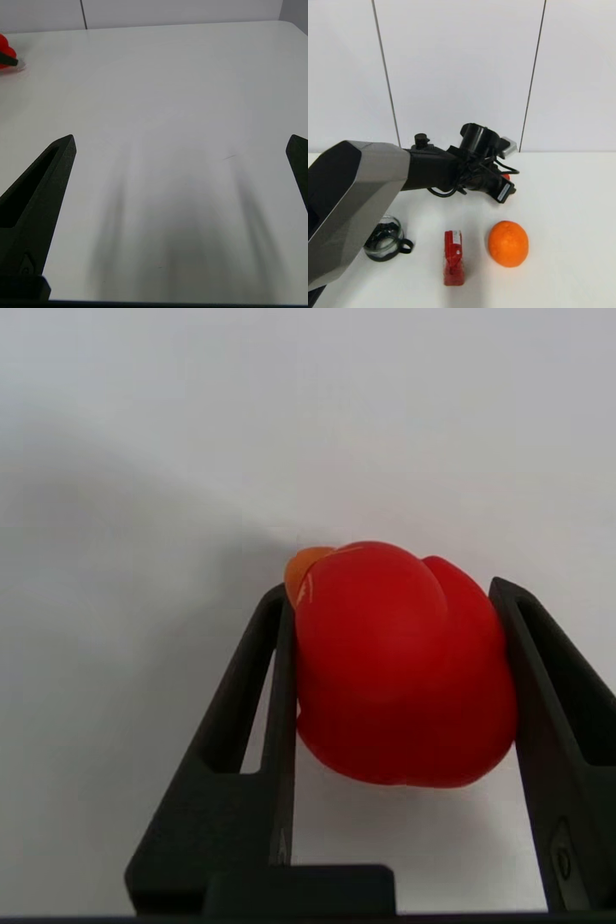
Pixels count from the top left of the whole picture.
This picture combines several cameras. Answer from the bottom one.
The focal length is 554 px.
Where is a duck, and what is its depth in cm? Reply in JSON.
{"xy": [402, 666], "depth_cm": 9.3}
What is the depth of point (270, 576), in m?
0.149
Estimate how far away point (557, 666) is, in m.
0.097
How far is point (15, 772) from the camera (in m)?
0.138
